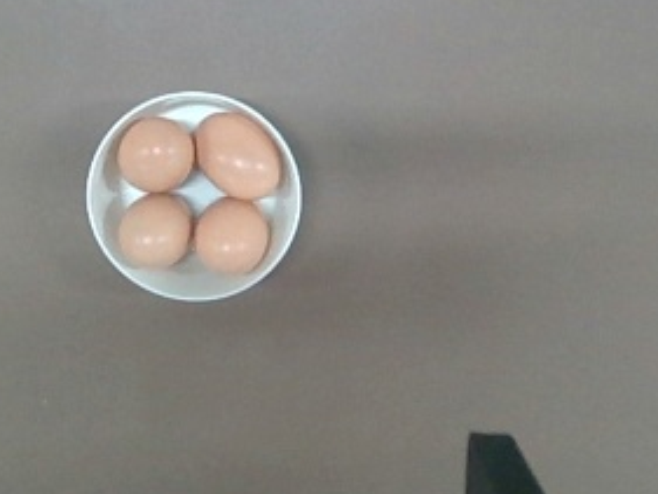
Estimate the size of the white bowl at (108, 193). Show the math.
True size ≈ 12.0 cm
Edges: (87, 196), (300, 196)
Size in the image = 300 − 87 = 213 px
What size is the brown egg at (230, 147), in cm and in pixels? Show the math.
True size ≈ 5.5 cm
Edges: (204, 121), (273, 190)
Size in the image = √((273 − 204)² + (190 − 121)²) = 98 px
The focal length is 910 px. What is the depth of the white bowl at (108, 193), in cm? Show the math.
Depth = focal length × true size / size in the image = 910 × 12.0 / 213 = 51.3 cm
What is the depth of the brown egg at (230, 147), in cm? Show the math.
Depth = focal length × true size / size in the image = 910 × 5.5 / 98 = 51.1 cm
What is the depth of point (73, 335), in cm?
56.2
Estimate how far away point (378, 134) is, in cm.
54.3
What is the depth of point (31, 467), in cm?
57.5
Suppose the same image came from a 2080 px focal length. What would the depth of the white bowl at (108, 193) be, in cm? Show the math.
Depth = focal length × true size / size in the image = 2080 × 12.0 / 213 = 117.2 cm
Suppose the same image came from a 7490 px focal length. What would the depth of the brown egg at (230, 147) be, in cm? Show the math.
Depth = focal length × true size / size in the image = 7490 × 5.5 / 98 = 420.4 cm
